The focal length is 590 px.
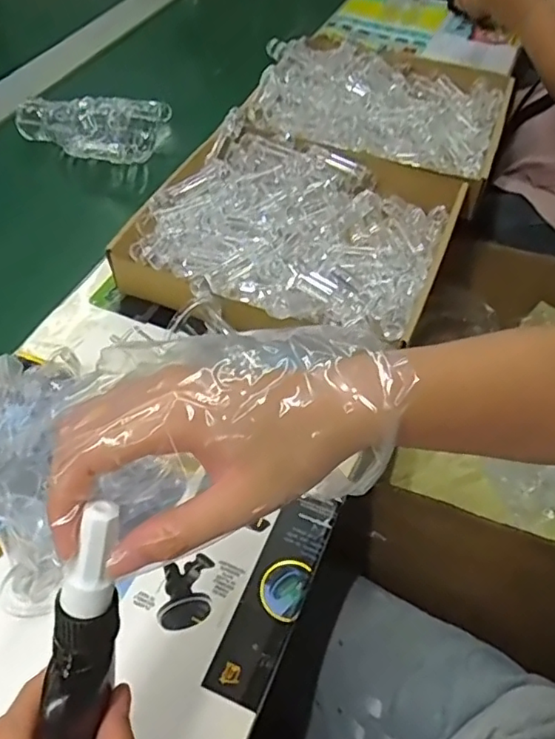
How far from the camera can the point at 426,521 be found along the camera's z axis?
1.949 feet

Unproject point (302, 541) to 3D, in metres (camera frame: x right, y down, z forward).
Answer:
(0.019, 0.132, 0.449)

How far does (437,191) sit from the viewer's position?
68.2 centimetres

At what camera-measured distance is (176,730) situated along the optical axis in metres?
0.368

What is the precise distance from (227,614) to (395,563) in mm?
289

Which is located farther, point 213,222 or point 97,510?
point 213,222

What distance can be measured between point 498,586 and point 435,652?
12.6 centimetres

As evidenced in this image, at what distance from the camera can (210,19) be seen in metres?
1.202

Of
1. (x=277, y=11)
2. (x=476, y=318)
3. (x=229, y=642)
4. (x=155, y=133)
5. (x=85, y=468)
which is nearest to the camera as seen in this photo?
(x=85, y=468)

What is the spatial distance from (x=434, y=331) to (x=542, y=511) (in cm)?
29.0

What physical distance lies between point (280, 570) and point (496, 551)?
0.257m

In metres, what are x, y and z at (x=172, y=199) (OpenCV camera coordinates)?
(-0.111, -0.179, 0.619)

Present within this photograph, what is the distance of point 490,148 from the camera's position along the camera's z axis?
0.752 m

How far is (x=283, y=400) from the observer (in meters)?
0.235

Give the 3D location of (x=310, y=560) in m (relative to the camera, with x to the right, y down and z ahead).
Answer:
(0.025, 0.144, 0.441)

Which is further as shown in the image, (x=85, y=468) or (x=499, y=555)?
(x=499, y=555)

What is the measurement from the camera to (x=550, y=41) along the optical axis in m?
0.826

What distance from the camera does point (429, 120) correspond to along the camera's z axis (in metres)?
0.751

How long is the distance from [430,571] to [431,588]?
3.5 centimetres

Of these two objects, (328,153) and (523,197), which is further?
(523,197)

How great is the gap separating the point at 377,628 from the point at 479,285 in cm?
54.4

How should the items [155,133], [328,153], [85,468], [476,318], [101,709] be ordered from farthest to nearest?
[476,318]
[155,133]
[328,153]
[101,709]
[85,468]

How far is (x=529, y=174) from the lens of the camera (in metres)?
0.942
